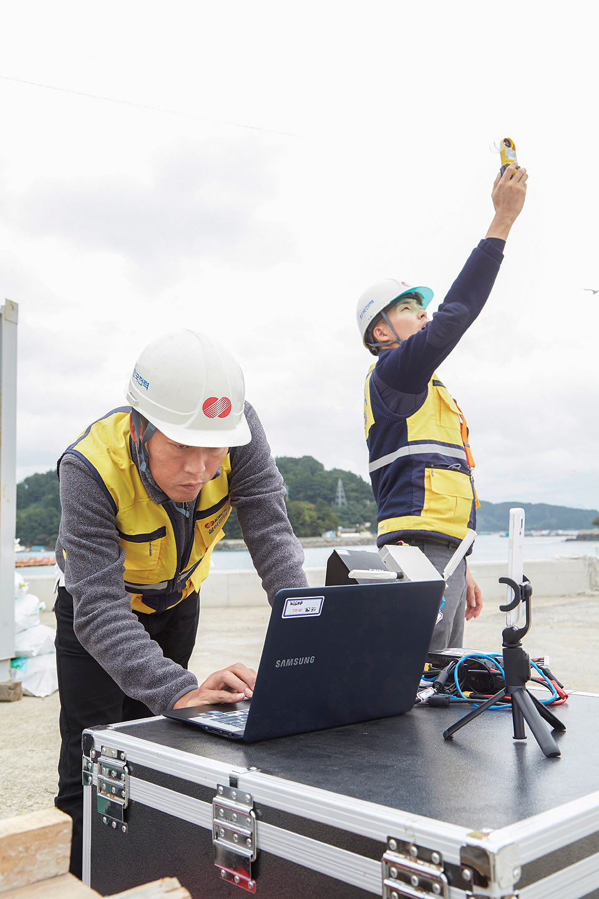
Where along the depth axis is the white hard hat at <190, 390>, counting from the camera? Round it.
Roughly 64 inches from the viewpoint.
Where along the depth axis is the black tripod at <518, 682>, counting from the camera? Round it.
Roughly 53 inches from the viewpoint.
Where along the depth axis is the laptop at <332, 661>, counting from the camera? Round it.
Roughly 54 inches from the viewpoint.
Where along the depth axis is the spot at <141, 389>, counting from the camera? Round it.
Roughly 66 inches from the viewpoint.
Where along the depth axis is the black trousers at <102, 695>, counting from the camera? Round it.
Roughly 72 inches from the viewpoint.
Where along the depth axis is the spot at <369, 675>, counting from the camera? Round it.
Roughly 56 inches from the viewpoint.
